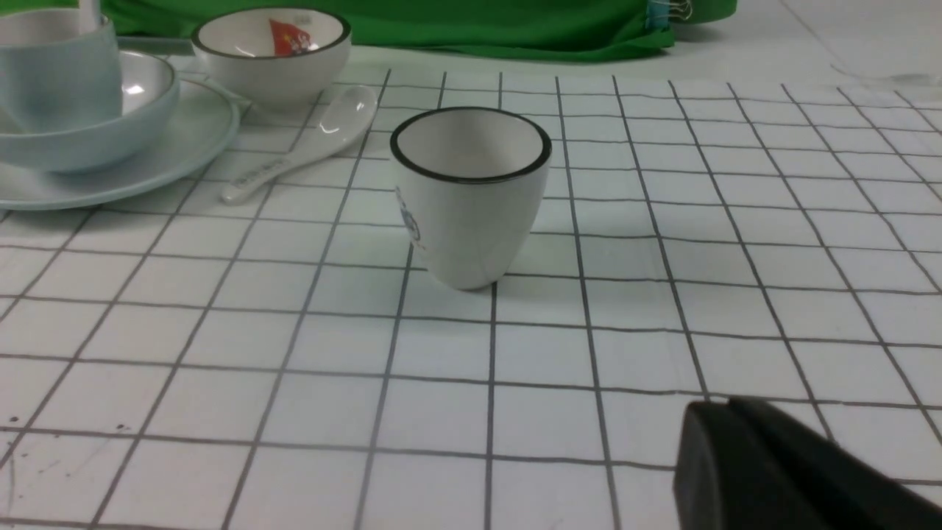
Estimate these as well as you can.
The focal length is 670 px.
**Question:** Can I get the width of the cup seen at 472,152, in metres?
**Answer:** 0.069 metres

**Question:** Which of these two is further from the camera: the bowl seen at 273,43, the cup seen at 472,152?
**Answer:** the bowl

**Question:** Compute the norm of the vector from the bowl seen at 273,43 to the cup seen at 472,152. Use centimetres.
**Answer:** 26.5 centimetres

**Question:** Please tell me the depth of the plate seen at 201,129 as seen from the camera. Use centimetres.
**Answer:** 44.6 centimetres

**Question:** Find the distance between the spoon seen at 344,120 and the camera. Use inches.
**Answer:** 18.2 inches

